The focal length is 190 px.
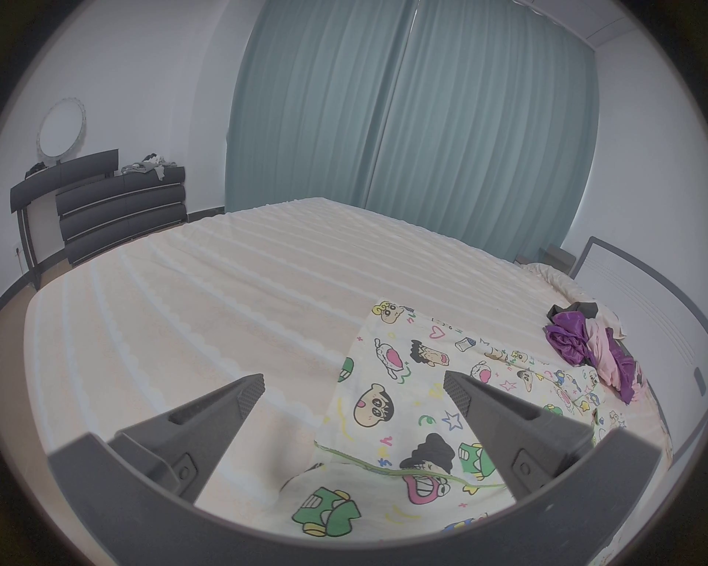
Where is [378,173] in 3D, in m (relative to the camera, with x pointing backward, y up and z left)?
(-1.319, 0.828, -0.188)

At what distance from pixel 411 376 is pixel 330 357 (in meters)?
0.101

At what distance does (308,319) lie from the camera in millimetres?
261

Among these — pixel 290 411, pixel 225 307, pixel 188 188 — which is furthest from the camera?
pixel 188 188

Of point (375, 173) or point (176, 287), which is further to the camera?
point (375, 173)

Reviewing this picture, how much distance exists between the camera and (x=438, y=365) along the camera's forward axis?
0.234m

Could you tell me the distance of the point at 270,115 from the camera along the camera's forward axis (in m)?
1.277

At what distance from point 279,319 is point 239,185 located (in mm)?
2089

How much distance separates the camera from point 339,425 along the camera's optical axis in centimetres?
14.6

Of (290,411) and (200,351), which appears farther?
(200,351)

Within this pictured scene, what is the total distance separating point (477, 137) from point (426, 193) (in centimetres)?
57.3

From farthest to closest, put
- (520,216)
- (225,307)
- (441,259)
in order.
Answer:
(520,216) > (441,259) > (225,307)

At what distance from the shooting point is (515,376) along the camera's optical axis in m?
0.225

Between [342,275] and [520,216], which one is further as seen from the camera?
[520,216]

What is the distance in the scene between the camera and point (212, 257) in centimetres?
33.6

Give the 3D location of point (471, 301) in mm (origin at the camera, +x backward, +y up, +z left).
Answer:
(-424, -45, -291)

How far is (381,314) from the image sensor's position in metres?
0.297

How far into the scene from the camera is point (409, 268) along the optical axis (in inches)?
19.74

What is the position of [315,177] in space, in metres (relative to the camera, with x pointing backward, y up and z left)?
(-1.454, 0.881, 0.315)

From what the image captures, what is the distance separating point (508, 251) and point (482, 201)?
0.496 meters

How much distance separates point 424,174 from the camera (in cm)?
123.4

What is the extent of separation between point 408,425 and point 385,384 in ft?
0.166

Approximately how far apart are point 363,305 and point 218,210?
7.509ft
